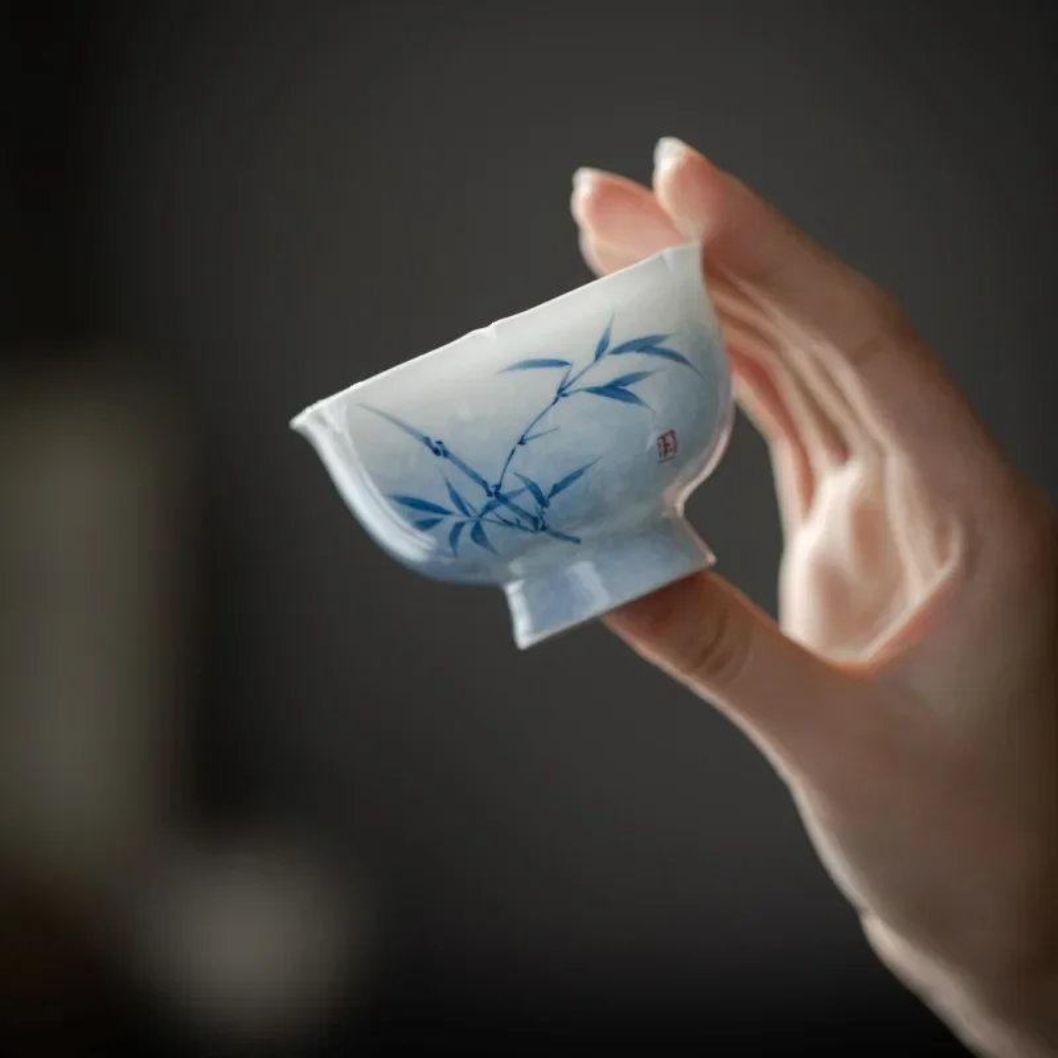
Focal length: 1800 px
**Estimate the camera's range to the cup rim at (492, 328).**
28.0 cm

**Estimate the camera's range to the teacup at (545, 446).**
28.2 cm

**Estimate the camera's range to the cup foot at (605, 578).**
29.9 cm

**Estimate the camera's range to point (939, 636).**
31.2 cm

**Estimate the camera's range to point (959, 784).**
31.3 cm

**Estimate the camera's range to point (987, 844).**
31.4 cm

